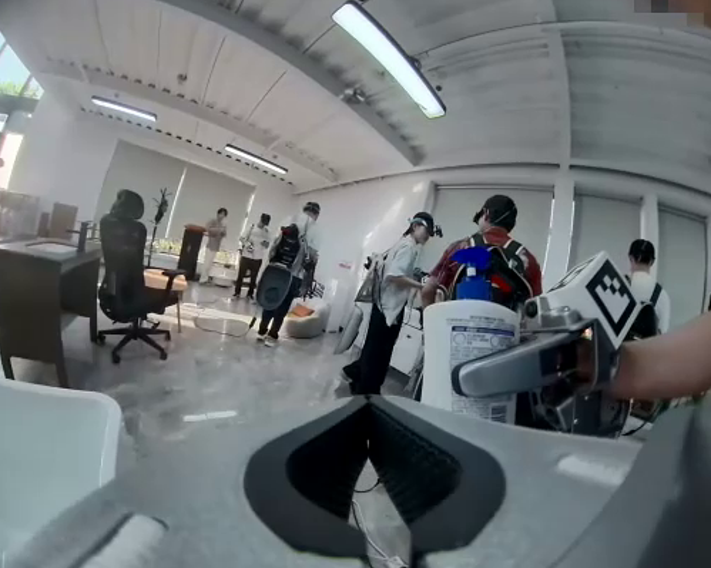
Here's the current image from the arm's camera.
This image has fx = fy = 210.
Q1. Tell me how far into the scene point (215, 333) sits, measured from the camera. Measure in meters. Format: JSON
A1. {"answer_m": 2.17}

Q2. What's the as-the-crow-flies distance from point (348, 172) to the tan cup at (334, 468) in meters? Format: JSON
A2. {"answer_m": null}

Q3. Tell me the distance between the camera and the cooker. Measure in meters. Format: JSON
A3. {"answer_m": null}

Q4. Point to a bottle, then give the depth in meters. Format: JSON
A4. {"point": [470, 350], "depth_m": 0.15}

